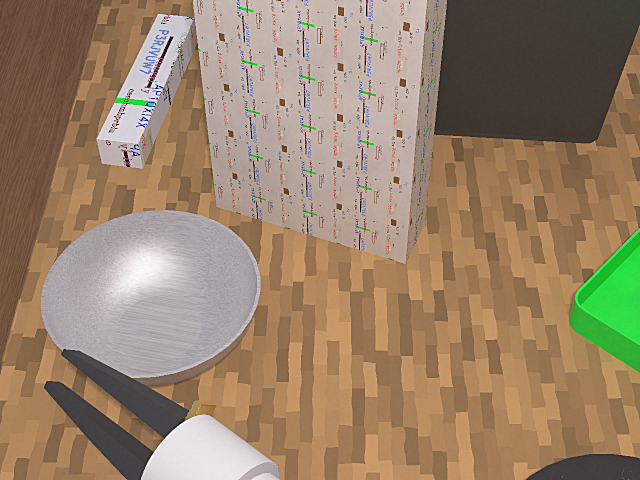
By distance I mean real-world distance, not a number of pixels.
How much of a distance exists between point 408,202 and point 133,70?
14.72 inches

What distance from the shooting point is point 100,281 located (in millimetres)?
914

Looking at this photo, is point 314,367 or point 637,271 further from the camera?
point 637,271

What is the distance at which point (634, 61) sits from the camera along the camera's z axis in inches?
45.55

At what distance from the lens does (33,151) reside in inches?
84.95

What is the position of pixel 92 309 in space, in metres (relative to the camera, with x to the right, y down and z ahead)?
(-0.200, 0.061, 0.901)

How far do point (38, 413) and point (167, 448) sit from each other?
0.231 meters

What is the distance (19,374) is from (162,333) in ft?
0.409

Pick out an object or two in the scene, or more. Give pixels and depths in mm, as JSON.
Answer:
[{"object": "bowl", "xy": [153, 295], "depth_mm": 923}]

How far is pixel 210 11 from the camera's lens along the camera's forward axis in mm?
830

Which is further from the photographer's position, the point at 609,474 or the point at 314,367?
the point at 314,367

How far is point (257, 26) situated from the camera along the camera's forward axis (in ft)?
2.694

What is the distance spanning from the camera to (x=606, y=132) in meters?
1.075

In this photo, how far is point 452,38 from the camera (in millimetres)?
937

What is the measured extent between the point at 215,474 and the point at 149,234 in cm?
33.8

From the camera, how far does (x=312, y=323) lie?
90.5 centimetres

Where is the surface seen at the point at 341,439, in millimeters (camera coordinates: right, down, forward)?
(17, 161, 824)

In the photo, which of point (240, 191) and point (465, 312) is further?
point (240, 191)
